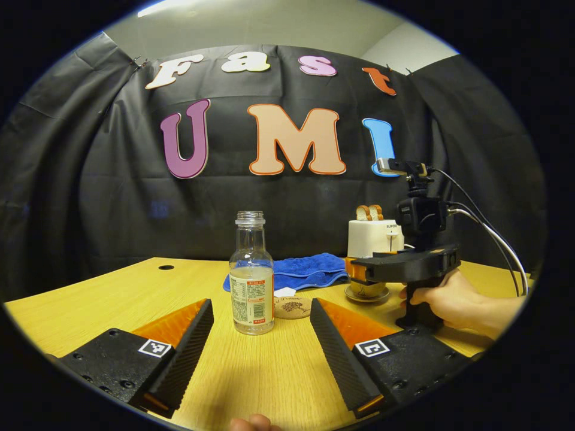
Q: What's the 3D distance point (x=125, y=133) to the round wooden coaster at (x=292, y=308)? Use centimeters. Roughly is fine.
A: 95cm.
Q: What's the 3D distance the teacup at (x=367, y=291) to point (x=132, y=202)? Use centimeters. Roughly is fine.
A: 82cm.
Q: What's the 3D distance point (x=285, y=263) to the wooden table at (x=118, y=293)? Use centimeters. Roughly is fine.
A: 45cm.
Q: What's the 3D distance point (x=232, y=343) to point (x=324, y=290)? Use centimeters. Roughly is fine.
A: 25cm.
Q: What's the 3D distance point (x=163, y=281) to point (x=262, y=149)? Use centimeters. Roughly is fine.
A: 55cm.
